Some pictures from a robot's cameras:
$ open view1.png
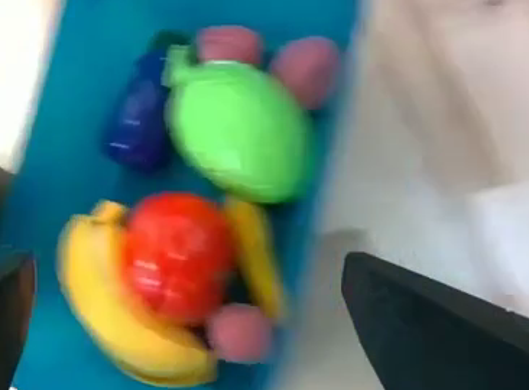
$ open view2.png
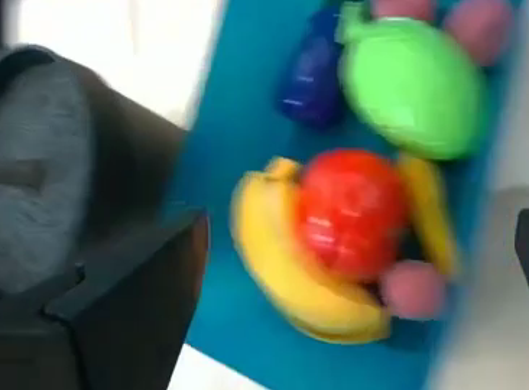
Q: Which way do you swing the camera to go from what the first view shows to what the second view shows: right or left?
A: Left
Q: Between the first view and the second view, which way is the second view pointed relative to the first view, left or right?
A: Left
